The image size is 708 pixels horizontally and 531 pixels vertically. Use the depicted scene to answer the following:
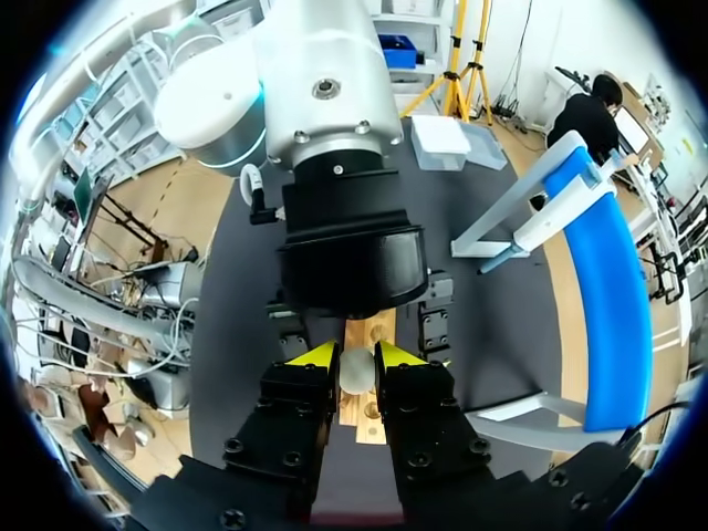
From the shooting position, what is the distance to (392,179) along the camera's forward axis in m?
0.12

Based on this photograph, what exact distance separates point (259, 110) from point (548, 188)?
0.30 m

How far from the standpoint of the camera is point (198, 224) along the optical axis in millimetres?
1443

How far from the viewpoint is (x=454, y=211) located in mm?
414

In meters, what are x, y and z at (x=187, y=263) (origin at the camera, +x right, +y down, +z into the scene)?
(-0.850, 0.029, 0.936)

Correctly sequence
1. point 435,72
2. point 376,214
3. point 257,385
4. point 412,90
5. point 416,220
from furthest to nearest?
point 412,90, point 435,72, point 416,220, point 257,385, point 376,214

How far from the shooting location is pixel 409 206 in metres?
0.43

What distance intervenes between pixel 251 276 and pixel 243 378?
18.4cm

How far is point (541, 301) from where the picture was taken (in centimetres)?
32.5

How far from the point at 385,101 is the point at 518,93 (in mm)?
2673

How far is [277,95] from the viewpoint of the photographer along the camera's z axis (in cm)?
11.2

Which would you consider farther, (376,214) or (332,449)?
(332,449)

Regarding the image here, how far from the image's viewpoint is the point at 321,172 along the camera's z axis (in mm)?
128

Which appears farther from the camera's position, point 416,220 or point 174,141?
point 416,220

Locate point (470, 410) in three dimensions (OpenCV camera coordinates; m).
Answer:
(0.172, 0.234, 0.270)

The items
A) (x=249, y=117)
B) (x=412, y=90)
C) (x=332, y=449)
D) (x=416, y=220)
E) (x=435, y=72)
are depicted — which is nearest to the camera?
(x=249, y=117)

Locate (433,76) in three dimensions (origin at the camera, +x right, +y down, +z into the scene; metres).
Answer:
(0.660, -1.602, 1.525)

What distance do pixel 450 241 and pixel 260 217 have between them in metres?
0.33

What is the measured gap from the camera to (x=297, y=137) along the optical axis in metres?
0.12

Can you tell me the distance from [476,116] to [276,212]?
232.7 cm

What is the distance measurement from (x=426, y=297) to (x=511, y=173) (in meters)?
0.50

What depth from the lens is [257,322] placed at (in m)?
0.36
